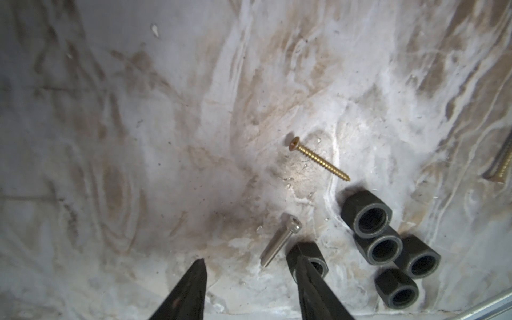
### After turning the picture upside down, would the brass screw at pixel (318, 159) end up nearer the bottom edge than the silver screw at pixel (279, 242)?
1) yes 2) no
1

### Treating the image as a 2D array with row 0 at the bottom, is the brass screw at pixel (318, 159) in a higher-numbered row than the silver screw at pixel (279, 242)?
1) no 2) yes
2

